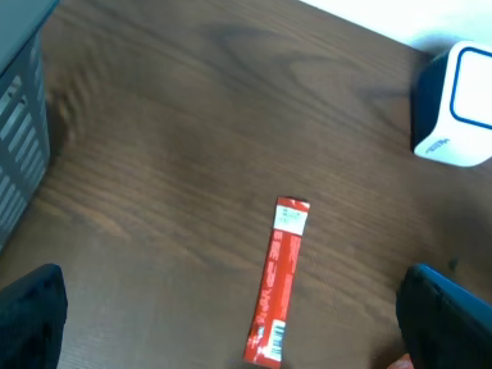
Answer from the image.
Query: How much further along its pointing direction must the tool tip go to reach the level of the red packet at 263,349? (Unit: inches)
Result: 7.2 inches
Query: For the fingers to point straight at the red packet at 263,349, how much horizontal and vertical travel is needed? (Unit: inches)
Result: right: 1.2 inches, then down: 10.5 inches
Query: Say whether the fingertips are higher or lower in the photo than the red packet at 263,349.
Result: higher
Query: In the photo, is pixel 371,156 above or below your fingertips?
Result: above
